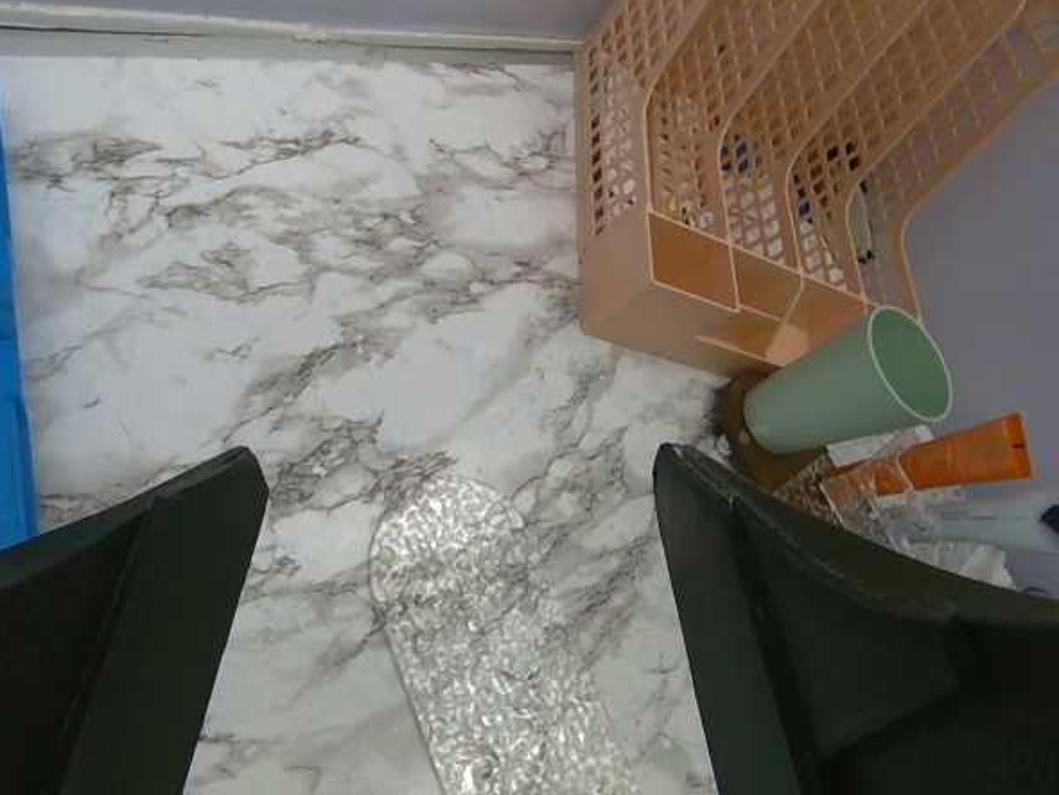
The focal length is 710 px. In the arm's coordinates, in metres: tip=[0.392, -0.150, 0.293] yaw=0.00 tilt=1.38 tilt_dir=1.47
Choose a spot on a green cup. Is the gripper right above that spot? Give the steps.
Green cup: at (844, 384)
Spot straight below the gripper: (236, 626)
Error right in the image: about 0.360 m
Error up in the image: about 0.161 m
Image right, in the arm's axes = (cos(yaw), sin(yaw)) = (cos(0.00), sin(0.00)) = (1.000, 0.000)
Image up, in the arm's axes = (-sin(yaw), cos(yaw)) = (0.000, 1.000)
Move = error right * image right + error up * image up = 0.360 * (1.000, 0.000) + 0.161 * (0.000, 1.000) = (0.360, 0.161) m
Target = tip + move = (0.392, -0.150) + (0.360, 0.161) = (0.752, 0.011) m
Distance to move = sqrt(0.360^2 + 0.161^2) = 0.394 m
Lined up (within 0.02 m)? 0.394 >= 0.02, so no
